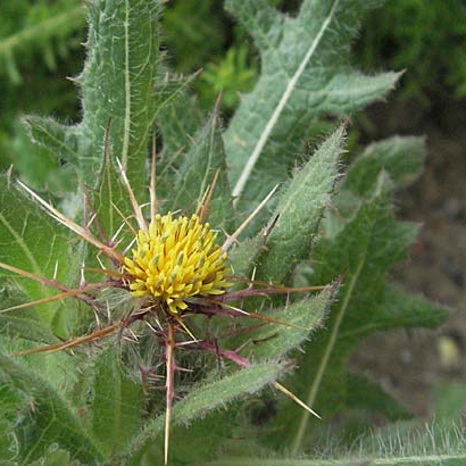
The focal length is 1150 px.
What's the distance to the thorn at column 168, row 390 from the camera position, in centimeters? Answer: 20.9 centimeters
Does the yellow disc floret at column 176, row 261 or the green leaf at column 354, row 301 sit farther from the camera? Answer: the green leaf
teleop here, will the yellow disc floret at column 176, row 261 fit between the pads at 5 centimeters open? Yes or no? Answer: yes
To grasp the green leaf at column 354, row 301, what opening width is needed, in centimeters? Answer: 3.0 centimeters
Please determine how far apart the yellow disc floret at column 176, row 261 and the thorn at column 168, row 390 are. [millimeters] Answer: 23 millimeters
